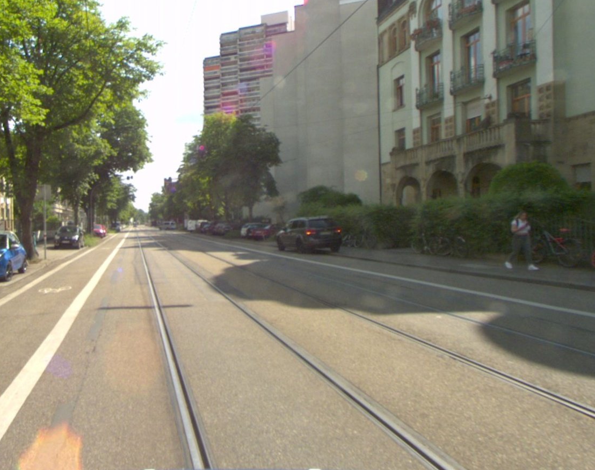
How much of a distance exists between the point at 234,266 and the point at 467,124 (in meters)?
16.8

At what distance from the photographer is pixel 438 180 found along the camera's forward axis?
103ft

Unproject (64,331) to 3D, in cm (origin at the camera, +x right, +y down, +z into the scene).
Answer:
(-363, 154, 705)

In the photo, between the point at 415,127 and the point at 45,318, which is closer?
the point at 45,318

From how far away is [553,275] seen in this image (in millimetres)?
14984

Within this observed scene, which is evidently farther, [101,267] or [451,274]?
[101,267]

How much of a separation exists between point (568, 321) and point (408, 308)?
7.25ft

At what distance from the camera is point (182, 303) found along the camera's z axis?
31.6ft

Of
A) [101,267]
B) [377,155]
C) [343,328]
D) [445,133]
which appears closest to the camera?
[343,328]

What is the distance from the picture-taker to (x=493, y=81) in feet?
87.1

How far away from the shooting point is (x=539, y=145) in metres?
23.4

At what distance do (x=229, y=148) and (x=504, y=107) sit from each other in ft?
97.4

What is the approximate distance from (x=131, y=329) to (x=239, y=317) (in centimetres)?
203

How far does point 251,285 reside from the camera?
12.5 meters

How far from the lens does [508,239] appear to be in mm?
15421

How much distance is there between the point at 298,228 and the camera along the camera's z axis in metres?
23.5

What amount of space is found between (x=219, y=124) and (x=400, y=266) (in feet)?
160

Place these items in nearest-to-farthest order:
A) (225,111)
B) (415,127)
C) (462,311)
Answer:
(462,311), (415,127), (225,111)

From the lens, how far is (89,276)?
562 inches

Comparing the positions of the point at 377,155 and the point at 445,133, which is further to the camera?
the point at 377,155

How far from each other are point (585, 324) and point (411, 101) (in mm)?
27110

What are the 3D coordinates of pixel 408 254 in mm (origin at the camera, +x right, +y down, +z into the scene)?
(4113, 802, 22323)

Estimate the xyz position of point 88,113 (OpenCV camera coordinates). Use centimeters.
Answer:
(-792, -469, 1724)
